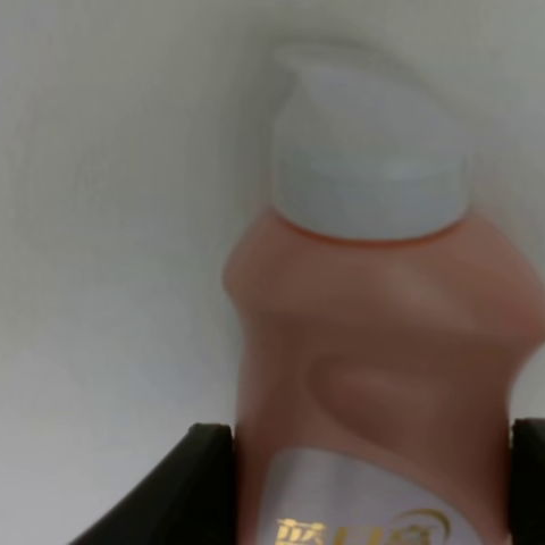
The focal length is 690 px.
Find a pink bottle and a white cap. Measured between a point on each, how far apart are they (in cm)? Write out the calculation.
Pink bottle: pixel (394, 315), depth: about 9.8 cm
White cap: pixel (371, 153), depth: about 9.8 cm
Difference across the image: about 2.3 cm
Depth difference = 9.8 - 9.8 = 0.0 cm
Distance = sqrt(difference across the image^2 + depth difference^2) = sqrt(2.3^2 + 0.0^2) = 2.3 cm
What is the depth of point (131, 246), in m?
0.11
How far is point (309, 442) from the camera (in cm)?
10.0
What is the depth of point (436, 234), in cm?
10.2
